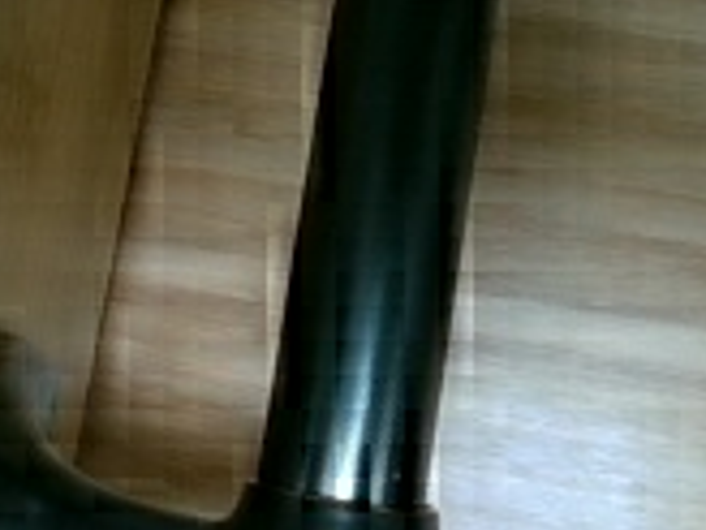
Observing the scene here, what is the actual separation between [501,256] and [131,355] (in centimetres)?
7.0

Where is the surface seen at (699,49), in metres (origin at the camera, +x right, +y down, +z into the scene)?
(0.063, -0.039, 0.239)

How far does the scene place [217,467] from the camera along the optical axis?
0.24 m

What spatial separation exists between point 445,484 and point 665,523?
1.52 inches

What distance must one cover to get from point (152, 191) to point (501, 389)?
0.07 meters

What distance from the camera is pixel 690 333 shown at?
0.24 metres

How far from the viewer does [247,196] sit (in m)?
0.24

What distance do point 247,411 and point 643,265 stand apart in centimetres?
7.5

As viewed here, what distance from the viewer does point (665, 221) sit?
0.24 metres

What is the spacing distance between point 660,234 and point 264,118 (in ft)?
0.24

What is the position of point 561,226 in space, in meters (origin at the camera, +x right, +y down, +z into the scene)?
(0.037, -0.007, 0.239)

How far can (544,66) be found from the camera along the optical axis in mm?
241

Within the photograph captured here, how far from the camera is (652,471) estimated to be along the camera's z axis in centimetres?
23.7

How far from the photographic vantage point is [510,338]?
0.786ft

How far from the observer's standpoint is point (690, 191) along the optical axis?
23.8 centimetres

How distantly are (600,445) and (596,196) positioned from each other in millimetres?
44

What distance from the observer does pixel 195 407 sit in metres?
0.24

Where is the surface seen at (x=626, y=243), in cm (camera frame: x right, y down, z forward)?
(4.9, -0.4, 23.8)
